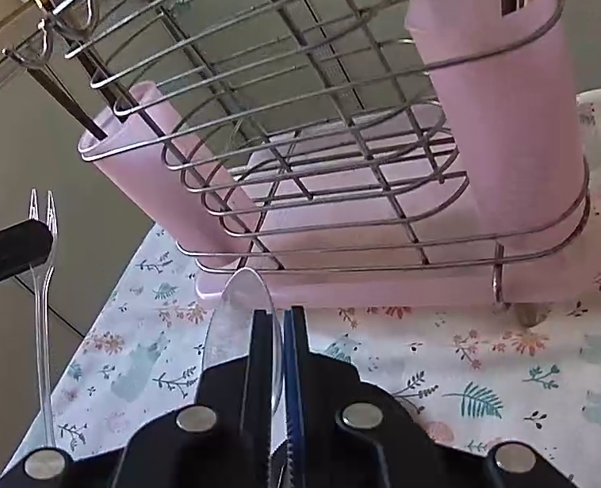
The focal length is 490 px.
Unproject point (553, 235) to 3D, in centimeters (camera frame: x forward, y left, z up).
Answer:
(20.7, -11.8, 0.2)

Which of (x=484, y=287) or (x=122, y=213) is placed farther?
(x=122, y=213)

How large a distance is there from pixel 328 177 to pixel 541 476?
0.294m

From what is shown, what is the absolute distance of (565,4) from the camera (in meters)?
0.759

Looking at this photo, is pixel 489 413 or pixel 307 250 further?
pixel 307 250

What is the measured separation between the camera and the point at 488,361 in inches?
9.31

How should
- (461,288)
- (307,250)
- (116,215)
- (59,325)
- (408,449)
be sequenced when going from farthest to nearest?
(116,215) → (59,325) → (307,250) → (461,288) → (408,449)

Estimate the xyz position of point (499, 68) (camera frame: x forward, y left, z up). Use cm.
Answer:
(14.3, -6.6, 5.6)

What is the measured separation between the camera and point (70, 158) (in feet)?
2.941

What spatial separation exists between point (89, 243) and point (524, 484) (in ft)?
3.221

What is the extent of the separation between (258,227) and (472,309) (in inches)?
6.10

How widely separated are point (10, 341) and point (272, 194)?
68.8cm

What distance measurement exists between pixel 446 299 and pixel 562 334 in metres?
0.066

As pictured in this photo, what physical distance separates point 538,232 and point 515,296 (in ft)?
0.123

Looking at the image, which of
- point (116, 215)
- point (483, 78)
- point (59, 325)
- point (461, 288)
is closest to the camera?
point (483, 78)

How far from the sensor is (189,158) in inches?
11.22

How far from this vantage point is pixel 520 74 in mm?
144

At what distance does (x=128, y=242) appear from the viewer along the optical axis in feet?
3.342

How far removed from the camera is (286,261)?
1.005 ft

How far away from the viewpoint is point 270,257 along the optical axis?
310 millimetres

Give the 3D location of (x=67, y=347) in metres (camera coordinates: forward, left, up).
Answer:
(0.873, 0.454, -0.212)

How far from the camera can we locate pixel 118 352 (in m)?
0.390

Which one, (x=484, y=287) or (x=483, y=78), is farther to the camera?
(x=484, y=287)
